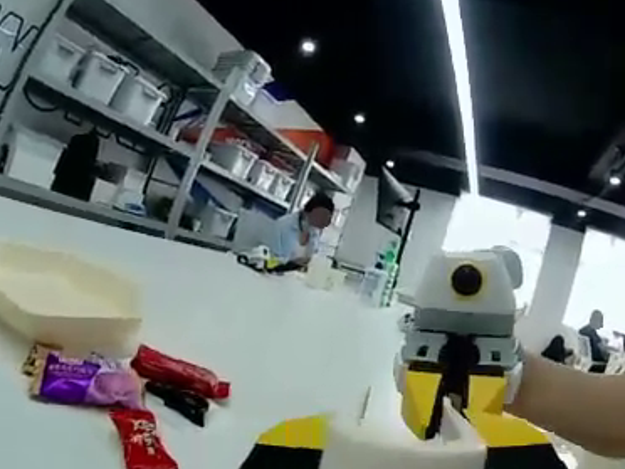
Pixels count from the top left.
Euclidean distance pixel x=140, y=451 to pixel x=553, y=137 (m) = 4.28
range to pixel x=177, y=258 (m) = 0.91
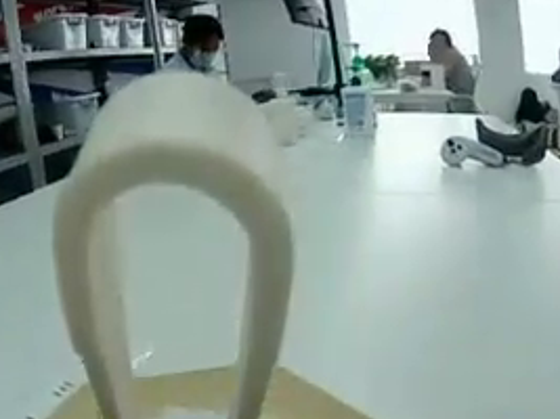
Euclidean distance pixel x=504, y=78 to pixel x=294, y=323 (m) = 5.72
range to pixel x=36, y=376 (m) = 0.31
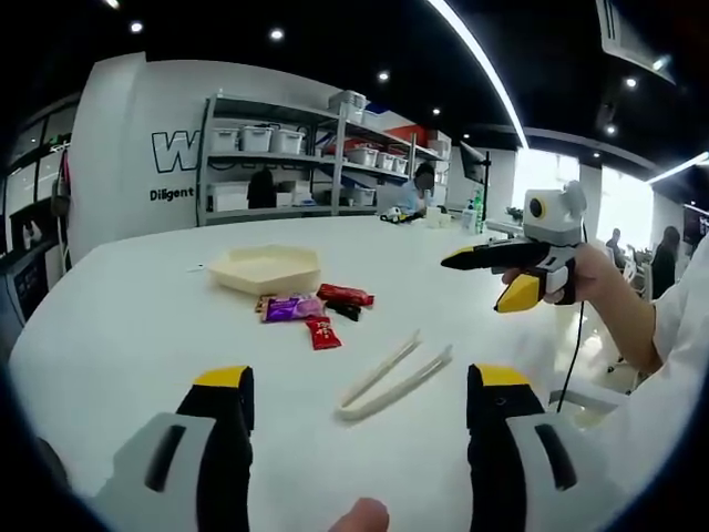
Euclidean distance pixel x=206, y=100 to pixel x=406, y=306 (m) = 2.87
range to pixel x=206, y=100 (m) = 1.65
